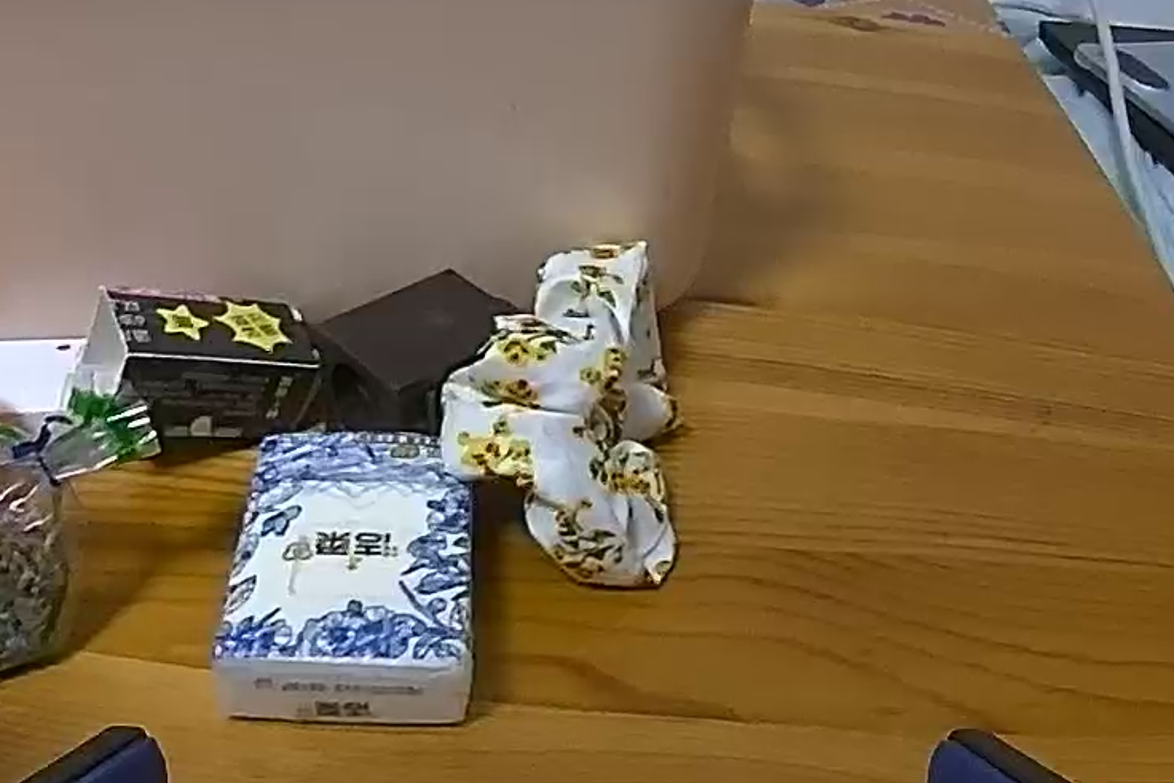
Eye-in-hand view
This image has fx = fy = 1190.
1. Grasp planning: width of the blue-and-white tissue pack in centimetres?
4.7 cm
2. Figure out whether the beige bin or the table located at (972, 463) is nearer the camera.
the beige bin
3. I want to know how far the blue-and-white tissue pack is from the camera. (in centimetres)
21.9 cm
